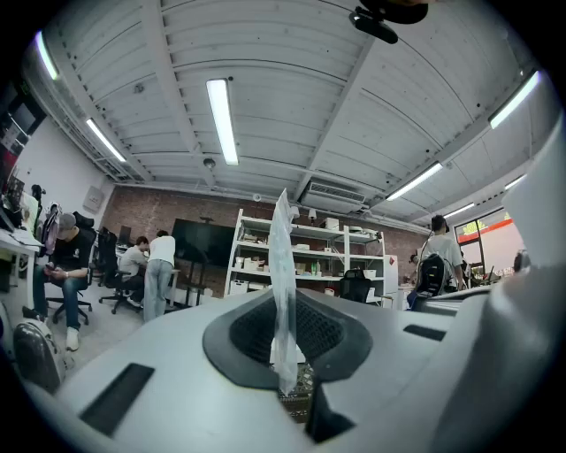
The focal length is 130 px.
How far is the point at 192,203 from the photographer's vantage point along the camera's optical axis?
9.093 feet

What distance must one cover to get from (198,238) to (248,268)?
1042 mm

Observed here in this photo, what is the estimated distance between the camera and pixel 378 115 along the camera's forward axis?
1158 mm

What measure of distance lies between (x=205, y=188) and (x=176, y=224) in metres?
1.156

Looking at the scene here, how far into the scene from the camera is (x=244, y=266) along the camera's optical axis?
199.7cm

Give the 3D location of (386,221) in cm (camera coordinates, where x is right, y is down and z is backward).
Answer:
(285.7, -8.6, -308.7)

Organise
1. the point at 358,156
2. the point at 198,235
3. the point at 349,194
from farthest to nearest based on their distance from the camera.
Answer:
1. the point at 349,194
2. the point at 198,235
3. the point at 358,156

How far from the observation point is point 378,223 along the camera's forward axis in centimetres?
326.5

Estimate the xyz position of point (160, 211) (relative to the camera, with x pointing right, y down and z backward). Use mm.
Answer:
(-2948, -336, -2591)

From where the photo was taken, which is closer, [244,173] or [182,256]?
[182,256]

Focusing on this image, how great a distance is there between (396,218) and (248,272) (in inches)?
179.53

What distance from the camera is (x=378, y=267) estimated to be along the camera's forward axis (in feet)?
7.998

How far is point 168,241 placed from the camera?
1.551m

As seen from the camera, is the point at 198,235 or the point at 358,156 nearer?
the point at 358,156

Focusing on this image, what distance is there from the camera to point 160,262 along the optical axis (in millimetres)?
1387

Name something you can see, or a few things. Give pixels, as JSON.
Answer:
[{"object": "thin clear plastic strip", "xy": [280, 249]}]

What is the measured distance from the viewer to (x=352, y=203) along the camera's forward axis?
8.760 ft

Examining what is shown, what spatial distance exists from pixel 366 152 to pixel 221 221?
301.3 cm
